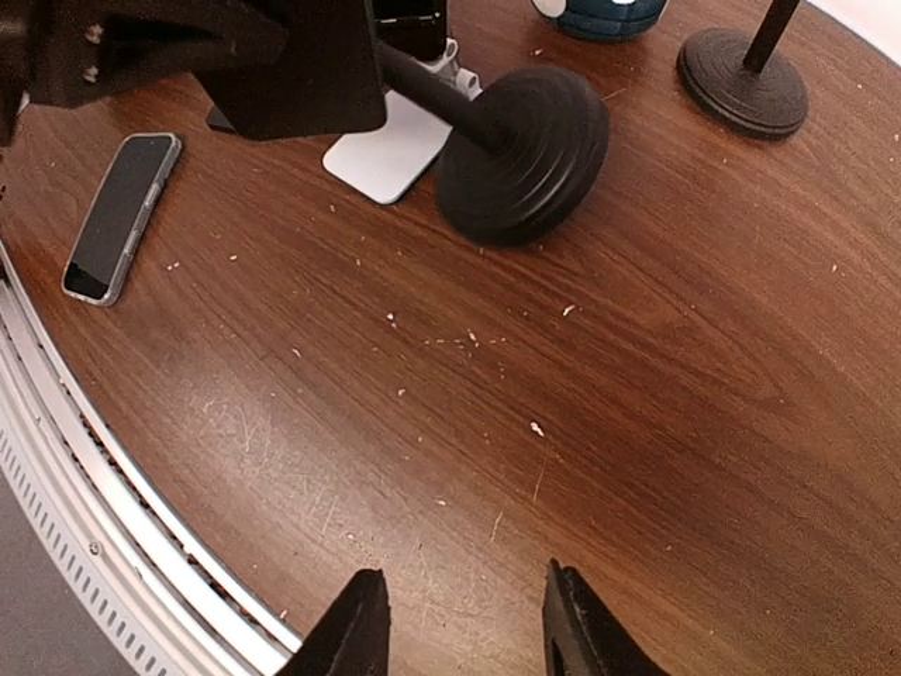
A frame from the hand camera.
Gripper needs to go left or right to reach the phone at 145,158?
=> Left.
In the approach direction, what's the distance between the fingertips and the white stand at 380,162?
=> 25.3 centimetres.
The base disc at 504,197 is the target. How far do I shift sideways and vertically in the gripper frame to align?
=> Right by 2.1 centimetres, then up by 5.7 centimetres.
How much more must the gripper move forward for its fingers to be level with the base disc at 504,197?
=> 17.6 centimetres.
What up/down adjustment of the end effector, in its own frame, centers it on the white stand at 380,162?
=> Up by 7.1 centimetres.
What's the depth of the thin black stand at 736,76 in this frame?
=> 27.7 centimetres.
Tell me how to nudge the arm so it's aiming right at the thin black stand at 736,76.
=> Right by 20.5 centimetres, then up by 15.1 centimetres.
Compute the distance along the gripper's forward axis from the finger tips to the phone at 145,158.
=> 28.8 centimetres.
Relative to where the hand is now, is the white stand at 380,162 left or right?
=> Left.
